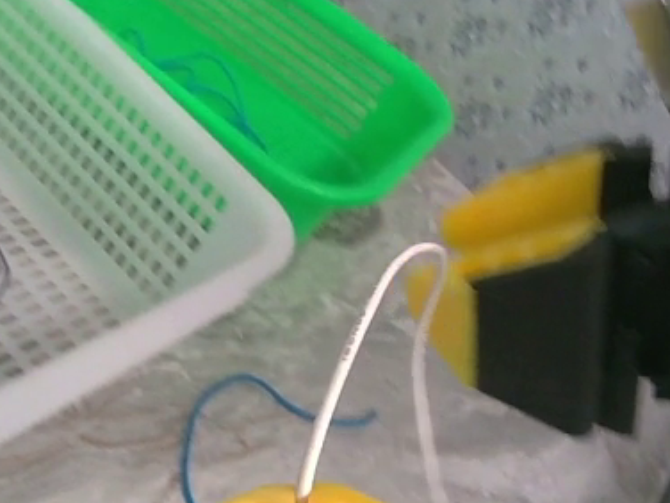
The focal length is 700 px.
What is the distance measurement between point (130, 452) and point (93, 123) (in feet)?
0.59

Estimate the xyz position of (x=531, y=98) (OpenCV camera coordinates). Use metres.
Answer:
(0.200, -0.156, 0.732)

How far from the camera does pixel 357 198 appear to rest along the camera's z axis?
1.363 ft

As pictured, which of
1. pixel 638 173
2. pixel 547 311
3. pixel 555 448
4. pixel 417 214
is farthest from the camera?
pixel 417 214

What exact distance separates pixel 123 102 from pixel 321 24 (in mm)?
279

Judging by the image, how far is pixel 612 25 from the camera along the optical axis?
671mm

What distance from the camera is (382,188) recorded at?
435mm

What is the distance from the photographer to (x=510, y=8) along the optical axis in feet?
2.37

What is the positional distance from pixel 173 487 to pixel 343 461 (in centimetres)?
10.5

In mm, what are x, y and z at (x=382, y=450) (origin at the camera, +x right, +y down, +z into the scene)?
(28, 119, 419)

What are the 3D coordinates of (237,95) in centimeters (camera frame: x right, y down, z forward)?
(-8.3, -13.2, 58.9)

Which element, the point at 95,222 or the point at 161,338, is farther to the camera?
the point at 95,222

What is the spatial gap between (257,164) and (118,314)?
115 millimetres

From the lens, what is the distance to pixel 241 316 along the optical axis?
44.0 cm

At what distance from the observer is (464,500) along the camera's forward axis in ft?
1.39

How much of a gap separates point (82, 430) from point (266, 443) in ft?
0.33

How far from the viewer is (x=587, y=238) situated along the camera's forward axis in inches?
7.55

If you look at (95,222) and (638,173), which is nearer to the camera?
(638,173)

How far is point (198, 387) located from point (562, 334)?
0.796 ft

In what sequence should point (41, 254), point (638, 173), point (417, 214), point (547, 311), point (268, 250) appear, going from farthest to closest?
point (417, 214), point (41, 254), point (268, 250), point (638, 173), point (547, 311)

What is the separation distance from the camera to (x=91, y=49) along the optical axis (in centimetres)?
38.0

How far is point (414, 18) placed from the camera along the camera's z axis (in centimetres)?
78.6
